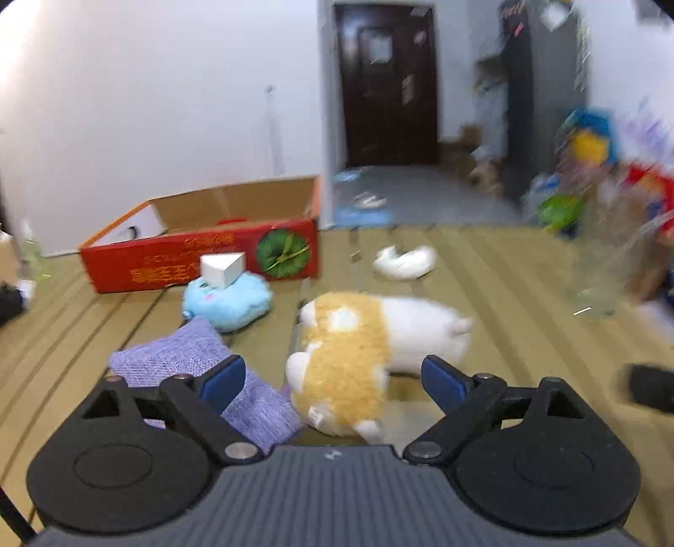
**Determine whether the yellow-and-white plush toy seen at (362, 354) is positioned at a distance of less than 0.2 feet from the camera. Yes or no?**
no

**In three-dimensional space, how far apart are the slatted table seen at (506, 294) and the surface at (463, 103) in feet? Leave out the unit.**
13

**Which is the closer of the two, the surface at (180, 105) or the slatted table seen at (506, 294)?**
slatted table seen at (506, 294)

**How far away does the red cardboard box seen at (202, 243) sit from the point where this was shot in feet? Leave out the unit.**
1

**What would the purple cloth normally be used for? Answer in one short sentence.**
It would normally be used for wiping or drying things.

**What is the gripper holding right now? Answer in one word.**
Nothing

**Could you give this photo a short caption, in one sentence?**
A robot gripper faces soft toys, a purple cloth and an open red box on a striped wooden surface.

